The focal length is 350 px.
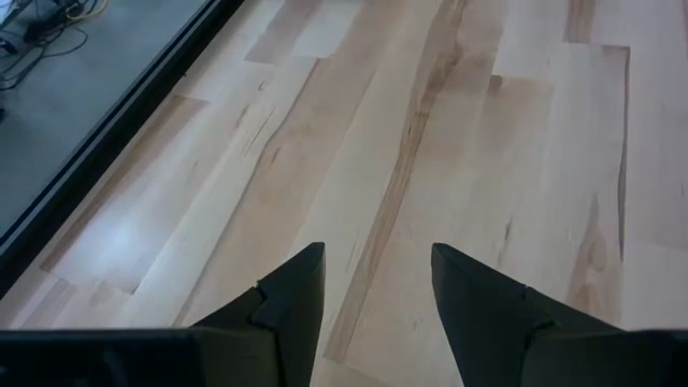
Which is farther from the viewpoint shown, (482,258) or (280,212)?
(280,212)

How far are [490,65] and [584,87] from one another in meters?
0.066

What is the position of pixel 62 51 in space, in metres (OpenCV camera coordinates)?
(-1.765, -0.903, 2.138)

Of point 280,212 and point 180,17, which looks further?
point 180,17

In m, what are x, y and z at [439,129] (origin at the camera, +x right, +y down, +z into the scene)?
(0.064, -0.047, 0.244)

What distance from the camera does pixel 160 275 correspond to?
22.6 cm

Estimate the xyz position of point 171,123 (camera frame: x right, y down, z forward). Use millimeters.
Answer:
(-152, -64, 301)

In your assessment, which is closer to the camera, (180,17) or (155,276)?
(155,276)

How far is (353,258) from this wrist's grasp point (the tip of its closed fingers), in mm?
99

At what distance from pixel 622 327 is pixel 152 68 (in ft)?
1.282

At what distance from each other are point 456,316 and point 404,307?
10.5 cm

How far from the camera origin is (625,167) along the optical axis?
0.204 meters

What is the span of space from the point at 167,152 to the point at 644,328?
0.326 m

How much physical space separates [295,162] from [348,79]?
0.294 feet

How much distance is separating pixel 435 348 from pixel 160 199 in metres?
0.216

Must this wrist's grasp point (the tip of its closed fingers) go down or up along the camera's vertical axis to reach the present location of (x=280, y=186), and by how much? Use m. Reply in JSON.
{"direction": "up", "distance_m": 0.026}

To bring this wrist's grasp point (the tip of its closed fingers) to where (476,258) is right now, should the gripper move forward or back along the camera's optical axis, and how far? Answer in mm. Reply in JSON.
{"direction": "forward", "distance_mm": 84}

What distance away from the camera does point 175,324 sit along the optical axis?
207 millimetres

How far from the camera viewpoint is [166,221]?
247 millimetres

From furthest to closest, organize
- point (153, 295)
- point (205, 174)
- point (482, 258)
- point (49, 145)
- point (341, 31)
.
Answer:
point (49, 145), point (341, 31), point (205, 174), point (153, 295), point (482, 258)

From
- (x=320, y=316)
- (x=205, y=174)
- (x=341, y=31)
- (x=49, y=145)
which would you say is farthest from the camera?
(x=49, y=145)

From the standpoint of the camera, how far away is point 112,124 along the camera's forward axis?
28.8 cm

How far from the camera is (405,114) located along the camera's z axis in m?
0.256

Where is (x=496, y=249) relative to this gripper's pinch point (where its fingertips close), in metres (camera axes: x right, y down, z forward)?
(0.073, 0.011, 0.085)

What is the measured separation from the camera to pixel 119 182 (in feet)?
0.904

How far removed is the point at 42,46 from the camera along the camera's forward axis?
2213mm

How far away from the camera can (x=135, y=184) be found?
0.889 ft
